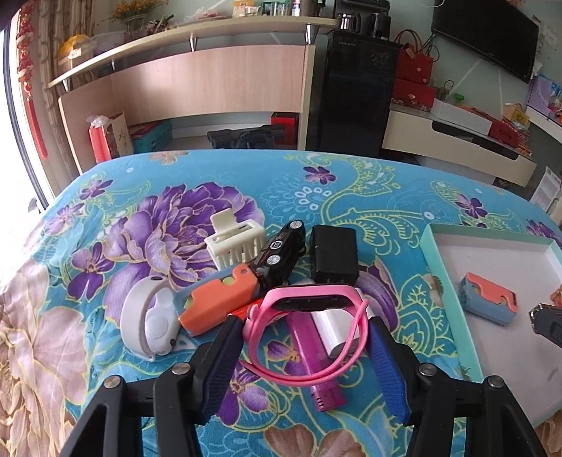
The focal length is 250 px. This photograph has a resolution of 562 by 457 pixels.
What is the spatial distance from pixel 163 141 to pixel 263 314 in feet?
5.45

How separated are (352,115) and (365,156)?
0.788 feet

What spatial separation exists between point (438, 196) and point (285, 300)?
316 millimetres

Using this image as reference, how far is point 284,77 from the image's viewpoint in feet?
3.77

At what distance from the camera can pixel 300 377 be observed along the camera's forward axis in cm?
9.5

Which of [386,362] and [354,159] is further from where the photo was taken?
[354,159]

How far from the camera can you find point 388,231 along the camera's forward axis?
261 mm

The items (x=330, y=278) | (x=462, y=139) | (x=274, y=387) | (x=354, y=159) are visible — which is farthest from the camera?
(x=462, y=139)

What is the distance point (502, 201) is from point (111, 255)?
0.60 meters

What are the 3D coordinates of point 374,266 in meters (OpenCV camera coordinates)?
(0.091, 0.036, 0.228)

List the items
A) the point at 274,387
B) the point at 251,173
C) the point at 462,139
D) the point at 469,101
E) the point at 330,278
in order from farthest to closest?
the point at 469,101 → the point at 462,139 → the point at 251,173 → the point at 330,278 → the point at 274,387

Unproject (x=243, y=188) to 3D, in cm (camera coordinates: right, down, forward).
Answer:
(-4.8, -5.1, 31.1)

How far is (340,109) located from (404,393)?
1.24 metres

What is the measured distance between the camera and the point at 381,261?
0.759 ft

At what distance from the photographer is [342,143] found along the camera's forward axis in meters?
1.20

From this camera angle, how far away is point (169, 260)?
22.5 centimetres

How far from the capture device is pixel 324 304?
0.381ft

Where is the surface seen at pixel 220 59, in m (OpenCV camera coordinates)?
(-0.339, -0.906, 1.079)

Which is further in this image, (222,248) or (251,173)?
(251,173)

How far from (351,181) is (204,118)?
147.2 cm

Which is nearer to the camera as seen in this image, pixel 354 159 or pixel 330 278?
pixel 330 278

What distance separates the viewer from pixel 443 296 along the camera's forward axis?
0.609 feet

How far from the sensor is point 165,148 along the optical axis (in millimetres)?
1443
